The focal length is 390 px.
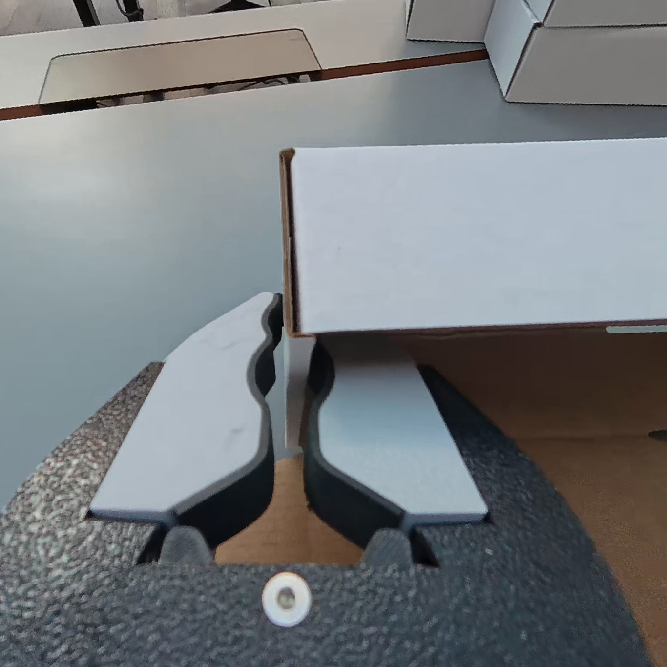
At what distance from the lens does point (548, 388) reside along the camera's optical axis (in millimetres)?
183

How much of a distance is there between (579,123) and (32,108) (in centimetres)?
45.5

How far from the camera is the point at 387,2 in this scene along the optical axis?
1.480ft

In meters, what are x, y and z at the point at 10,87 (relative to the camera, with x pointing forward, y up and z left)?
(0.326, 0.226, 0.297)

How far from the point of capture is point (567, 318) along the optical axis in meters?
0.080

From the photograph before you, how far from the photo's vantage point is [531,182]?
95 millimetres

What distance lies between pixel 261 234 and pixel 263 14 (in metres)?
0.344

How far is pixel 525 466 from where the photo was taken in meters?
0.075

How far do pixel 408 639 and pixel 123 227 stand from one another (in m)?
0.266

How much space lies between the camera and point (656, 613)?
154 millimetres

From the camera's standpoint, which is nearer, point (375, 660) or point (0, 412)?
point (375, 660)

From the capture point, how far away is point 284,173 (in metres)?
0.095

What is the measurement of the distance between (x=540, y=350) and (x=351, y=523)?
15.3 centimetres

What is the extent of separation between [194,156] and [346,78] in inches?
6.58

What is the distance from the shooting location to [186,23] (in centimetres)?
41.0

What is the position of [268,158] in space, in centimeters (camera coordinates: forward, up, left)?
(28.8, 13.1, 5.0)

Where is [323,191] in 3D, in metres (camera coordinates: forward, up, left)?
(0.090, 0.033, 0.003)

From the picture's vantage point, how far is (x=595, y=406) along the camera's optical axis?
0.181 meters

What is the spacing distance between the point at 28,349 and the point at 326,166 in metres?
0.192
